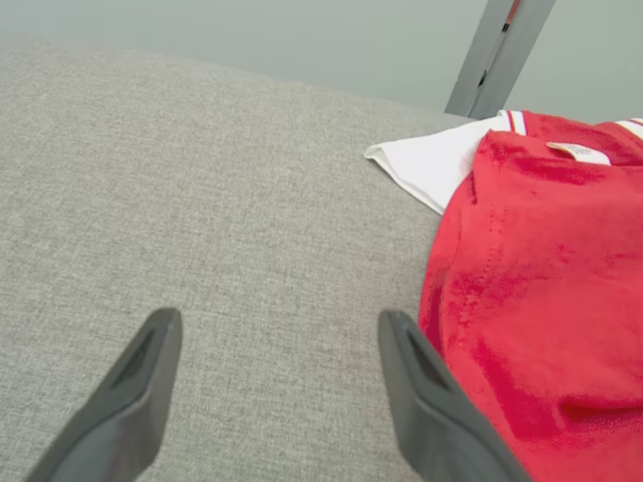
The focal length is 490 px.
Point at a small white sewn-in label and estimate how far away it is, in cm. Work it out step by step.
Location: (592, 156)
Edge pixels: (546, 145), (610, 161)
Size in the image = sqrt((610 - 546)^2 + (161 - 145)^2) = 66 px
Physical size ≈ 4.0 cm
Distance = focal length * physical size / size in the image = 490 * 4.0 / 66 = 29.7 cm
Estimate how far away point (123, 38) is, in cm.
65.4
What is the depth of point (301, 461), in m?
0.157
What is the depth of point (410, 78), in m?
0.661
